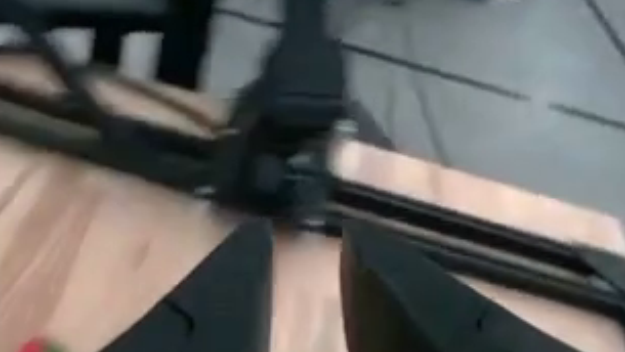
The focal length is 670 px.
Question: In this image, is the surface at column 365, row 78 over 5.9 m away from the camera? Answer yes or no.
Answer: no

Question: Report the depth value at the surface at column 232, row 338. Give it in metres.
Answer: 0.068 m

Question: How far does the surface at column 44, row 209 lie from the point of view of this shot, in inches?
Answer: 22.8 in

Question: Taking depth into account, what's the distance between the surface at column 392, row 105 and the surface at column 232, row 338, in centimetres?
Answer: 253.7 cm

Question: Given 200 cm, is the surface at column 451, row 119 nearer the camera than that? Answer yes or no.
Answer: no

